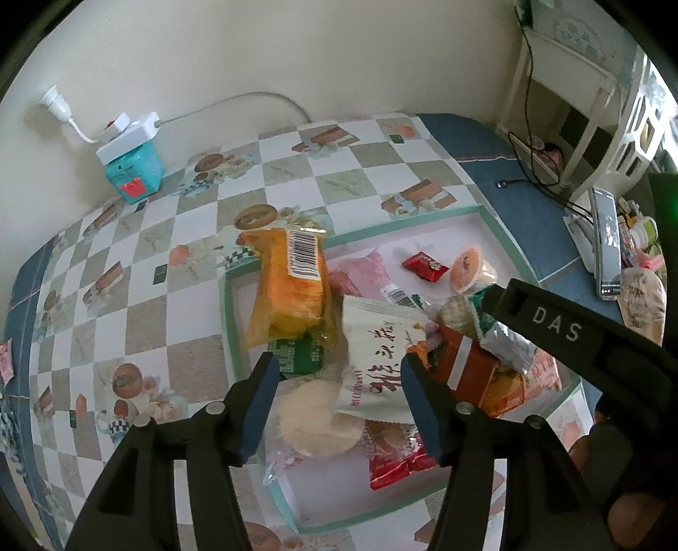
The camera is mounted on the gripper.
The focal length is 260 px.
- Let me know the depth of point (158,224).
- 28.8 centimeters
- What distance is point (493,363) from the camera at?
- 15.2 centimeters
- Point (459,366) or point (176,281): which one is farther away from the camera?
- point (176,281)
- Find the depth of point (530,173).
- 34.2 centimeters
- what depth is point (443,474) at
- 16.2 centimeters
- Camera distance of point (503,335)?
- 14.5 centimeters
